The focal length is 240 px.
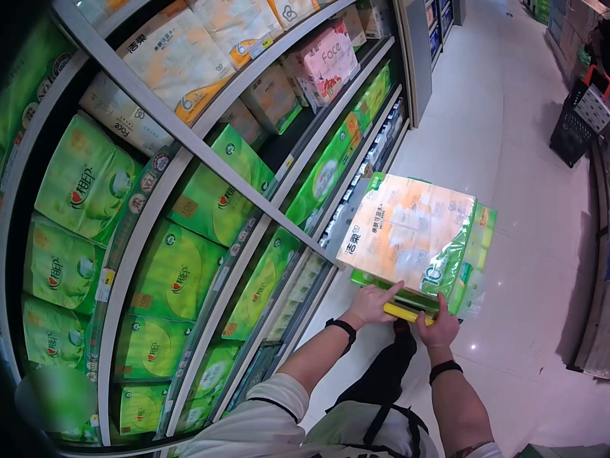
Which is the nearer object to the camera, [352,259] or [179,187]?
[179,187]

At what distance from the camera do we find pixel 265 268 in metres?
0.91

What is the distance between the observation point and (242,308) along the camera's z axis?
0.87 meters

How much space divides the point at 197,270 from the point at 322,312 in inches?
36.55

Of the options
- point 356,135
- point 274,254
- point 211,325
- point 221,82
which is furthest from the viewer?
point 356,135

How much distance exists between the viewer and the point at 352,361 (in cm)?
118.3

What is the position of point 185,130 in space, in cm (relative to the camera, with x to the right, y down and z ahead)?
(-24.2, -19.0, 39.2)

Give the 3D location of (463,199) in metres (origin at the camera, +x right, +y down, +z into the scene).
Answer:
(0.398, -0.075, 0.494)

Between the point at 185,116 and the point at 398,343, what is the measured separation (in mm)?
1313

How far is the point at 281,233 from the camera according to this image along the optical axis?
0.92 metres

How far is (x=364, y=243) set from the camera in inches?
22.98

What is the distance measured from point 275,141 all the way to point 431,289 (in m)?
0.77

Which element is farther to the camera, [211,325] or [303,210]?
[303,210]

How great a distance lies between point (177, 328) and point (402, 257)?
0.69 meters

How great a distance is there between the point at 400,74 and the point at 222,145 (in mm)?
1250

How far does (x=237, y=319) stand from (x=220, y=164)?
0.64 m

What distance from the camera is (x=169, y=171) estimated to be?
0.44 metres

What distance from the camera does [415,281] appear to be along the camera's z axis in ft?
1.60

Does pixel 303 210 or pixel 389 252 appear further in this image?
pixel 303 210

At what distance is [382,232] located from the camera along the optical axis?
56.7 cm

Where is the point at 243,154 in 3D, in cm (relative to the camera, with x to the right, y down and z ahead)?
(-17.3, -20.3, 61.5)

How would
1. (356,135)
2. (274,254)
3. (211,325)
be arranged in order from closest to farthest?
(211,325) < (274,254) < (356,135)

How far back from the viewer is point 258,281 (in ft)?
2.94
